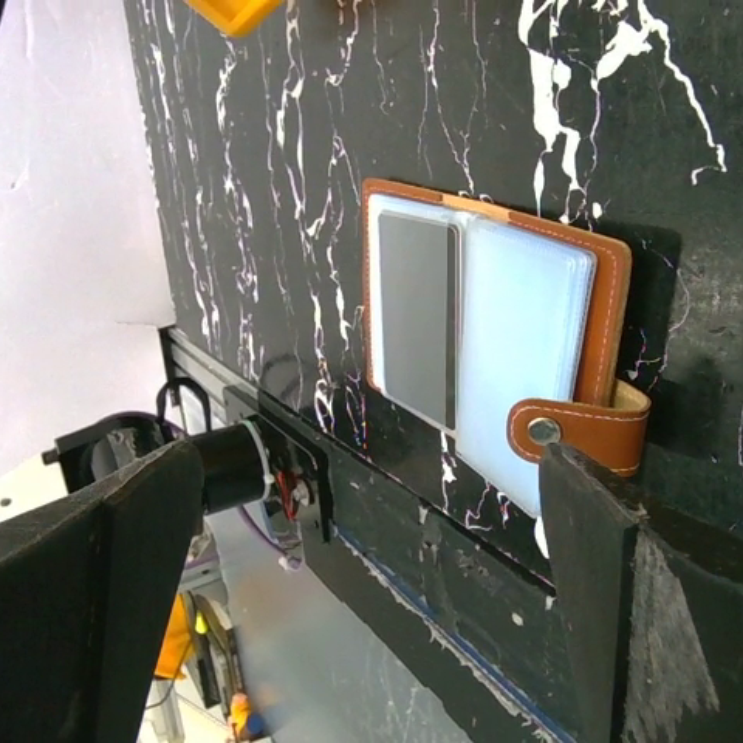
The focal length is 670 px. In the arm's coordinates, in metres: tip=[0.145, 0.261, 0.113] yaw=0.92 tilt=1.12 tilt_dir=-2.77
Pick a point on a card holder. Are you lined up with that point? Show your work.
Card holder: at (588, 417)
Going straight down, the gripper lands at: (667, 372)
Offset right in the picture ≈ -0.002 m
Offset up in the picture ≈ -0.008 m
Picture right, in the arm's axes = (cos(yaw), sin(yaw)) = (cos(0.92), sin(0.92)) = (0.606, 0.796)
Picture up, in the arm's axes = (-sin(yaw), cos(yaw)) = (-0.796, 0.606)
Move = offset right · picture right + offset up · picture up = -0.002 · (0.606, 0.796) + (-0.008) · (-0.796, 0.606) = (0.005, -0.006) m
New position = tip + move = (0.145, 0.261) + (0.005, -0.006) = (0.150, 0.255) m
Length of the move = √(0.005² + (-0.006)²) = 0.008 m
Lined up (within 0.02 m)? 0.008 < 0.02, so yes
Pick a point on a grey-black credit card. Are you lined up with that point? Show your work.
Grey-black credit card: at (415, 240)
Going straight down, the gripper lands at: (667, 372)
Offset right in the picture ≈ -0.116 m
Offset up in the picture ≈ 0.021 m
Picture right, in the arm's axes = (cos(yaw), sin(yaw)) = (cos(0.92), sin(0.92)) = (0.606, 0.796)
Picture up, in the arm's axes = (-sin(yaw), cos(yaw)) = (-0.796, 0.606)
Move = offset right · picture right + offset up · picture up = -0.116 · (0.606, 0.796) + 0.021 · (-0.796, 0.606) = (-0.087, -0.080) m
New position = tip + move = (0.145, 0.261) + (-0.087, -0.080) = (0.058, 0.181) m
Length of the move = √((-0.087)² + (-0.080)²) = 0.118 m
Lined up (within 0.02 m)? 0.118 ≥ 0.02, so no
